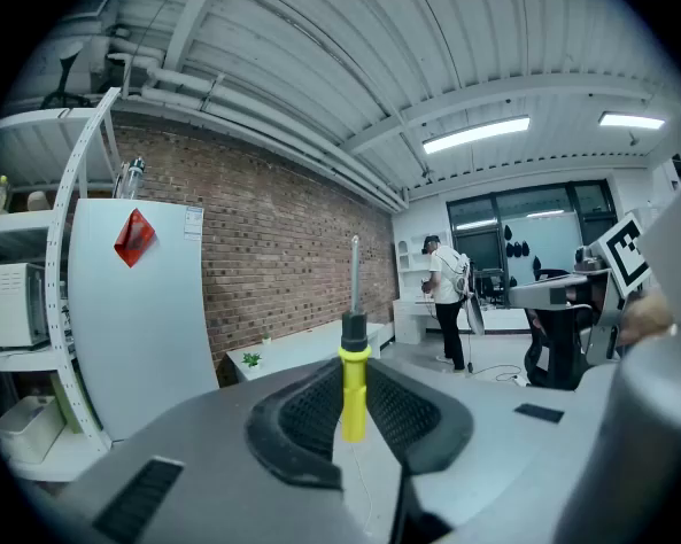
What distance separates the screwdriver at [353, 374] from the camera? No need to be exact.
Roughly 0.1 metres.

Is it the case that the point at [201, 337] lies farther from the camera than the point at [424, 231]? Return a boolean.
False

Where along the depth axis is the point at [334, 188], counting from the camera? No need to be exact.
Roughly 2.1 metres.

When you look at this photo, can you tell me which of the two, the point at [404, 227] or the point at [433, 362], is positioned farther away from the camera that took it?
The point at [404, 227].

